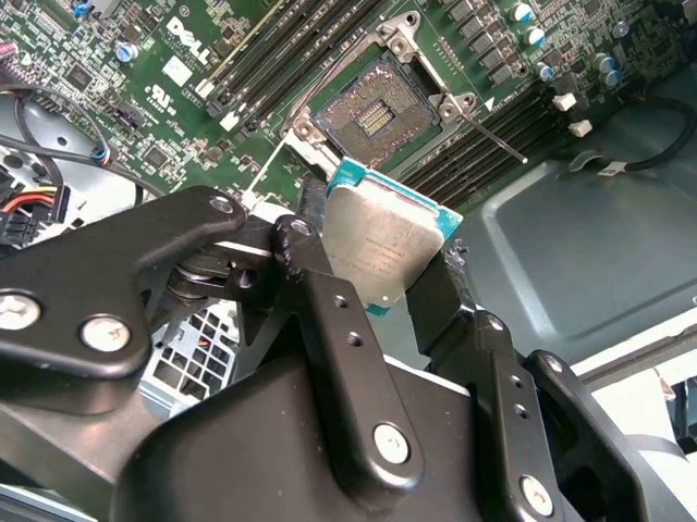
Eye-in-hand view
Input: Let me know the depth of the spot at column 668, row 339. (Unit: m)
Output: roughly 0.153 metres
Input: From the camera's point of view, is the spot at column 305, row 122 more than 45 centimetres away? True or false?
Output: false
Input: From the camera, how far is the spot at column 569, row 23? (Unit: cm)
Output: roughly 22.7 centimetres
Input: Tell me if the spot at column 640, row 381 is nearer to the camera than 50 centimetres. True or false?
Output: true
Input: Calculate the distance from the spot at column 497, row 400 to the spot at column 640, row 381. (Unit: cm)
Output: roughly 35.8 centimetres
